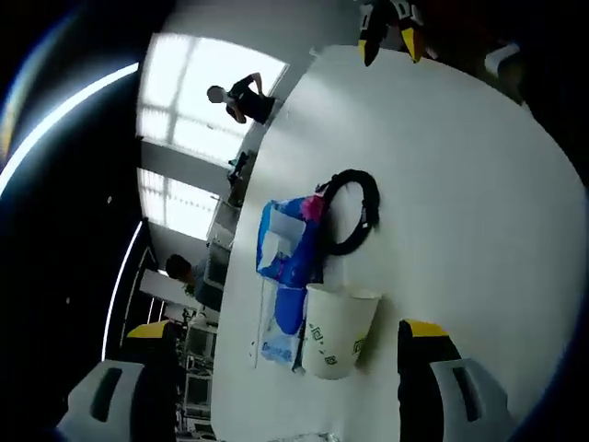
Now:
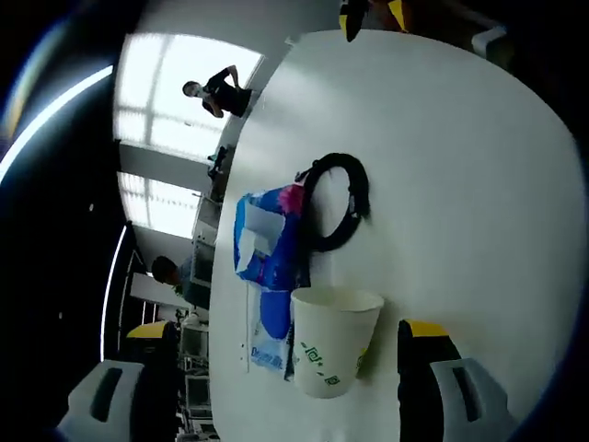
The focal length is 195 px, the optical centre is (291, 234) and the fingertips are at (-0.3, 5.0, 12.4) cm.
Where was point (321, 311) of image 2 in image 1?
[327, 295]
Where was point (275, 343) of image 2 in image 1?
[286, 339]
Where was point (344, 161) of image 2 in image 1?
[360, 177]
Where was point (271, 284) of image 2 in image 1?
[288, 282]
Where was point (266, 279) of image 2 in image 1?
[284, 277]
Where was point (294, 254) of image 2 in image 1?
[311, 257]
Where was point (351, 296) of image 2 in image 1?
[355, 291]
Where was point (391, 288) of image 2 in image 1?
[394, 290]
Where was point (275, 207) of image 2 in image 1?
[297, 214]
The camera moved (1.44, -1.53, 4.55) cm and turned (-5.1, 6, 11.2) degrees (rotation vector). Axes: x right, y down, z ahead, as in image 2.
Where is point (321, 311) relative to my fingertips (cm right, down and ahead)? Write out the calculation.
In image 1: (327, 295)
Lens distortion: small
With the camera's turn undone = (327, 295) rotated by (5.1, -6, -11.2) degrees = (315, 270)
Disparity in y = 270 - 311 = -41 px
Pixels from centre = 270 - 234 = 36 px
Depth = (focal length · move down - pixels from centre · move ahead) / disparity = (195 · (-1.53) - 36 · 4.55) / (-41) = (-298.35 - 163.8) / (-41) = -462.15 / (-41) = 11.3 cm
Right of the camera ≈ 1.9 cm
Down from the camera ≈ 4.8 cm
Offset = (right, down, depth) - fingertips = (1.9, 4.8, 11.3) - (-0.3, 5.0, 12.4) = (2.2, -0.2, -1.1) cm
Would the fingertips close on that exact spot? maybe
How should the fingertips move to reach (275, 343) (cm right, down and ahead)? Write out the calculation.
In image 1: (286, 339)
Lens distortion: too large to triangulate
Depth by eye ≈ 24.8 cm
Right of the camera ≈ -2.3 cm
Down from the camera ≈ 15.8 cm
Offset = (right, down, depth) - fingertips = (-2.3, 15.8, 24.8) - (-0.3, 5.0, 12.4) = (-2.0, 10.8, 12.4) cm
Would the fingertips close on that exact spot? no
